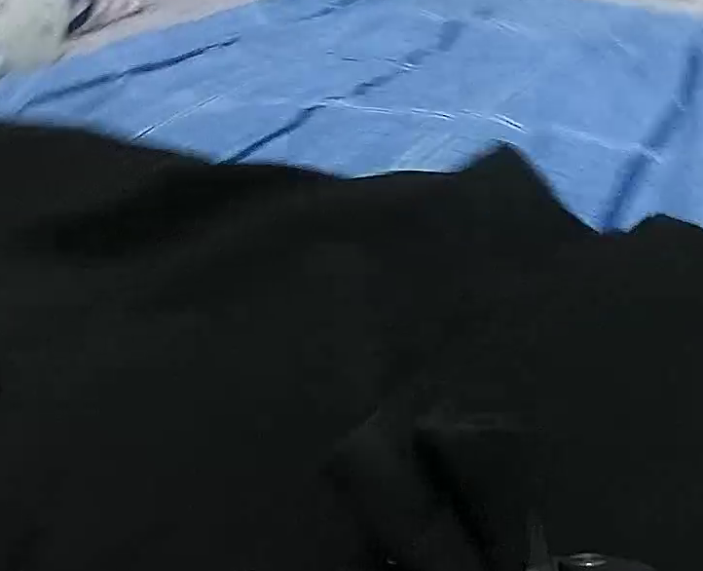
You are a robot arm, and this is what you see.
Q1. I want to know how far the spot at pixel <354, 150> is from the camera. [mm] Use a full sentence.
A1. The spot at pixel <354, 150> lies at roughly 379 millimetres from the camera.

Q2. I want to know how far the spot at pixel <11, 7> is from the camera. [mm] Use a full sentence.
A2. The spot at pixel <11, 7> lies at roughly 696 millimetres from the camera.

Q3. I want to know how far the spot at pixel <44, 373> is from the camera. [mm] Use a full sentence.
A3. The spot at pixel <44, 373> lies at roughly 217 millimetres from the camera.

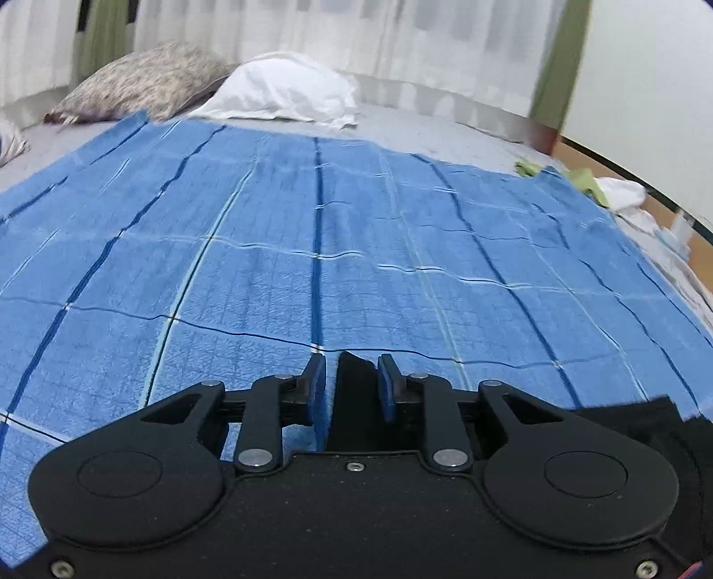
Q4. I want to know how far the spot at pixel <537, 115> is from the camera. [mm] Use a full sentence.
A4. The spot at pixel <537, 115> lies at roughly 1337 millimetres from the camera.

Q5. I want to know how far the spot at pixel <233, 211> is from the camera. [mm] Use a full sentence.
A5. The spot at pixel <233, 211> lies at roughly 334 millimetres from the camera.

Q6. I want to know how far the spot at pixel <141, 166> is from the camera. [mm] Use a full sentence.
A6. The spot at pixel <141, 166> lies at roughly 391 millimetres from the camera.

